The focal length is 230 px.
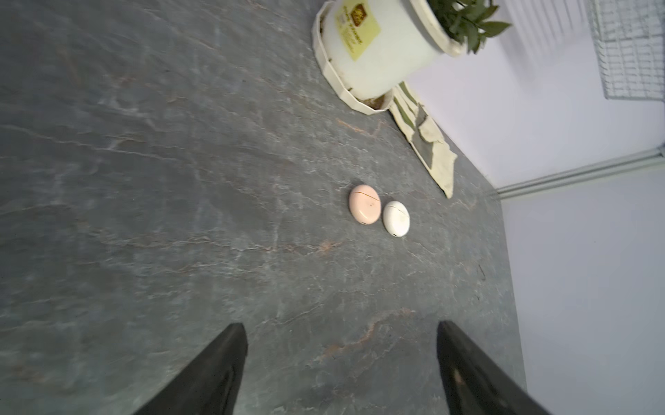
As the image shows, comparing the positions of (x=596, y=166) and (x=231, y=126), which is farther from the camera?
(x=596, y=166)

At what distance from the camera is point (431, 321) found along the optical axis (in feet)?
1.220

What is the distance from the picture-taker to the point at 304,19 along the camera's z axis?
0.328 metres

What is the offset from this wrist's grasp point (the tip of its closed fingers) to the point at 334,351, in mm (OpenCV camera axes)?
(-2, 95, 152)

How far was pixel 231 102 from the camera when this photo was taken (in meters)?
0.230

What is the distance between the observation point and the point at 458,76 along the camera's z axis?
1.604 feet

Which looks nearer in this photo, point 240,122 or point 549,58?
point 240,122

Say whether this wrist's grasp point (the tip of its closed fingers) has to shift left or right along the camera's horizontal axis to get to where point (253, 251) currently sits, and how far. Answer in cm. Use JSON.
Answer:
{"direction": "left", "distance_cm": 7.5}

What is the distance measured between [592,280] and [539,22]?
60.6 centimetres

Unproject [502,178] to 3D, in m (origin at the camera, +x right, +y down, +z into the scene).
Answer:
(0.547, -0.080, 0.770)

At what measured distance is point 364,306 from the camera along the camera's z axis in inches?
11.28

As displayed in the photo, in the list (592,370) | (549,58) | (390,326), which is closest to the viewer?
(390,326)

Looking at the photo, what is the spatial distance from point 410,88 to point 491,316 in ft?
1.667

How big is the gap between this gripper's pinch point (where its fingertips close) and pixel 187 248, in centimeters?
14.6

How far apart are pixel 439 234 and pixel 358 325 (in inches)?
10.20

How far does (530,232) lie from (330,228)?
763mm

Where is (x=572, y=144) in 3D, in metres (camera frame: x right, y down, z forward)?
(0.619, -0.148, 0.611)

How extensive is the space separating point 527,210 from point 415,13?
775mm

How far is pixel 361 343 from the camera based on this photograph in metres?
0.271

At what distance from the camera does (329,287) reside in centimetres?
25.9

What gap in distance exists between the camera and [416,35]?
258 millimetres

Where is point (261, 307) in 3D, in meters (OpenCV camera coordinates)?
(-0.067, 0.086, 0.207)

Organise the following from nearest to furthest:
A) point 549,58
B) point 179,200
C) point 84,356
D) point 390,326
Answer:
1. point 84,356
2. point 179,200
3. point 390,326
4. point 549,58

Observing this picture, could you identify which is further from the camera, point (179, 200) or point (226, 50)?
point (226, 50)

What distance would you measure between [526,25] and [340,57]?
0.351 metres

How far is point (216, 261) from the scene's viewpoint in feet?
0.632

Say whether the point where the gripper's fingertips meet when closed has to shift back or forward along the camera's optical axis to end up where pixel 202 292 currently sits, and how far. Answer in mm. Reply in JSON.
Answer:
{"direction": "forward", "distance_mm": 87}
